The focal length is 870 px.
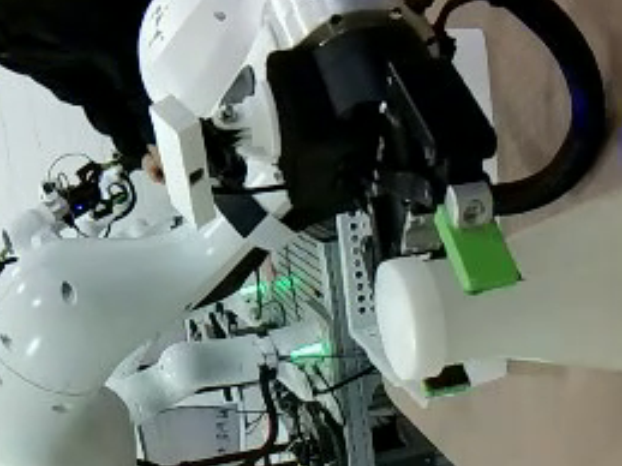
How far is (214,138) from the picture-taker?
0.428m

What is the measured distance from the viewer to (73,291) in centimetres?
56.3

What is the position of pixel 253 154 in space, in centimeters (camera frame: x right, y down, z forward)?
(-2.9, -4.0, 44.2)

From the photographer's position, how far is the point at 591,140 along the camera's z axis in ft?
1.592

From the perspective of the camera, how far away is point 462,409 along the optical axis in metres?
0.781

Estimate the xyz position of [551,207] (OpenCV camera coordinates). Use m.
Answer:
(0.159, -0.020, 0.563)

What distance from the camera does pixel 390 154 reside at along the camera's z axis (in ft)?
1.274

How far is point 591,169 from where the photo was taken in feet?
1.659

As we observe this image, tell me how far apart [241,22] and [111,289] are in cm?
20.6

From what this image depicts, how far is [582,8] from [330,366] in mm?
1523

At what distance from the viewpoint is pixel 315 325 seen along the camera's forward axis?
2038 mm

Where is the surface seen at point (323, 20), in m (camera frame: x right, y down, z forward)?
(0.007, -0.107, 0.429)

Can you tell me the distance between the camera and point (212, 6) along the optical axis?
0.477m

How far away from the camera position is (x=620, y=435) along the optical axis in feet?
1.668

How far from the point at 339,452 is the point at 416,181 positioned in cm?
184.2
